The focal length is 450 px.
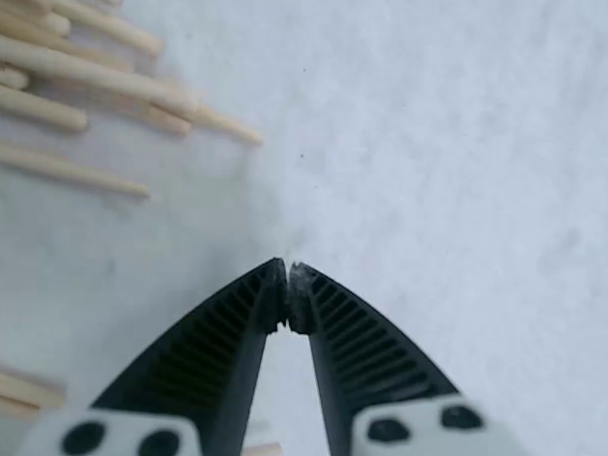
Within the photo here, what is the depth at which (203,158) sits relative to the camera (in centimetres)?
14.8

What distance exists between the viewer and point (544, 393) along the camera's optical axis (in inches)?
6.69

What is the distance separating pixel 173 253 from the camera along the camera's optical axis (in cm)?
14.7

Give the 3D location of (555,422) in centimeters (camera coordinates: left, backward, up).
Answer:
(-9.6, -17.1, -7.4)

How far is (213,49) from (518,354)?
0.500 ft

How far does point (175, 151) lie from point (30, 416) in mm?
92

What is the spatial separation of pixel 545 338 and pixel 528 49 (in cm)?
10.7

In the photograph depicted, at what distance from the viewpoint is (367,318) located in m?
0.109

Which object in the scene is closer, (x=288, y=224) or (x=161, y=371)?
(x=161, y=371)

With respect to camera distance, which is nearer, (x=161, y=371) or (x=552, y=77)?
(x=161, y=371)

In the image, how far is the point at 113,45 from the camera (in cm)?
14.2

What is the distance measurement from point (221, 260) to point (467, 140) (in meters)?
0.095

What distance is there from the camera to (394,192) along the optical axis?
157 mm

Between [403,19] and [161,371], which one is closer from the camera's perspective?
[161,371]

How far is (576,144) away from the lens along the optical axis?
0.546 feet

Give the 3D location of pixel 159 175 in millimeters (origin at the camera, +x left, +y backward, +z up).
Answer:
(46, -146, 17)

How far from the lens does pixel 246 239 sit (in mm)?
151

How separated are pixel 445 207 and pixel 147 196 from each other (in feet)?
0.330

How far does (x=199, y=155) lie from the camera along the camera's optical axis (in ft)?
0.483

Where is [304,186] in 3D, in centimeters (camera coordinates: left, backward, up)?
(0.0, -15.3, 1.4)

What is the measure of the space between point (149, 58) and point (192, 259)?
6.4 centimetres
